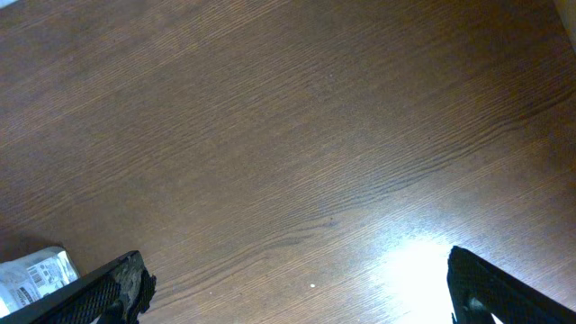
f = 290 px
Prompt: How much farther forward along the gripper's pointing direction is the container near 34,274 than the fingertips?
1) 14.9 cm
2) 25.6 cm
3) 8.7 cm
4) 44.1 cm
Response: 1

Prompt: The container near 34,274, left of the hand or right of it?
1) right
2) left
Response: 2

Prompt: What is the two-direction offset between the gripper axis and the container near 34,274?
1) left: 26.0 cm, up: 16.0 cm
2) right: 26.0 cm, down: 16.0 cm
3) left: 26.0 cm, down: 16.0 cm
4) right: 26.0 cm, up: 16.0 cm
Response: 3

